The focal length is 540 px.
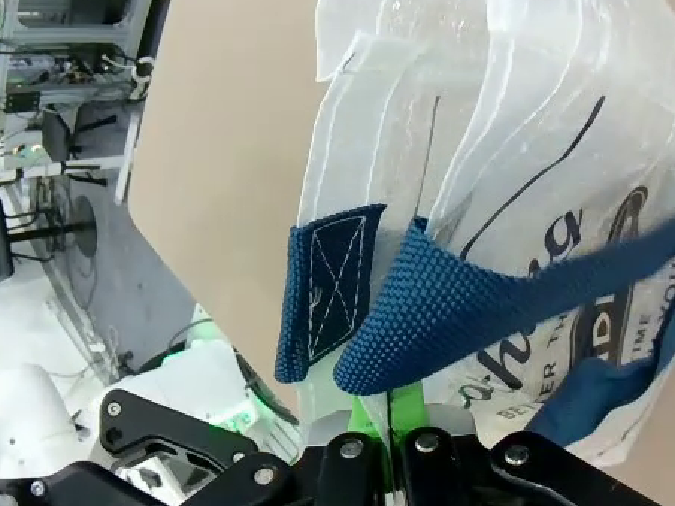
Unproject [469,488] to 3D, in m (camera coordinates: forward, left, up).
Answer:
(0.094, -0.025, -0.045)

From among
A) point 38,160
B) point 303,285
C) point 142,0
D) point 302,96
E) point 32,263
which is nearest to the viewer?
point 303,285

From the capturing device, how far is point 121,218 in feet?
8.787

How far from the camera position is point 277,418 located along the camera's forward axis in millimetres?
829

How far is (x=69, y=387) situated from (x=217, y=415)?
2.696 metres

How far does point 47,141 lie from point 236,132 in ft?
8.033

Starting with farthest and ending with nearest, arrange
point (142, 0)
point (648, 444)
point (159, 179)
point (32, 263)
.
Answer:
point (32, 263) → point (142, 0) → point (159, 179) → point (648, 444)

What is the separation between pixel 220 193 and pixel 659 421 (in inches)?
19.11

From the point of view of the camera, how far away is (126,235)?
267.5 centimetres

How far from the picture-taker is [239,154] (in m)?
0.557

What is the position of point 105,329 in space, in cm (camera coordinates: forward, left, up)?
(311.2, 143.2, -47.5)

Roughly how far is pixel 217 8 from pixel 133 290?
95.79 inches

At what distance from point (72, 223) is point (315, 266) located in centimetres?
343.9

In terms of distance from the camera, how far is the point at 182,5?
57.7cm

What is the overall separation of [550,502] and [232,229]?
1.741 ft

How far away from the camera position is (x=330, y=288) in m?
0.121

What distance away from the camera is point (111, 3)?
207.7 centimetres

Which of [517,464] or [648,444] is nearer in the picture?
[517,464]

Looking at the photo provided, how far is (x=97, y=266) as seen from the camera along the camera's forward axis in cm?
301.6

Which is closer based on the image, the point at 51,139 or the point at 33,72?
the point at 33,72

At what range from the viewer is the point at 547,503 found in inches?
3.41

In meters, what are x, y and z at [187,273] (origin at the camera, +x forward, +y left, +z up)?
(0.670, 0.191, -0.027)

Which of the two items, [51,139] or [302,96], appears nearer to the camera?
[302,96]
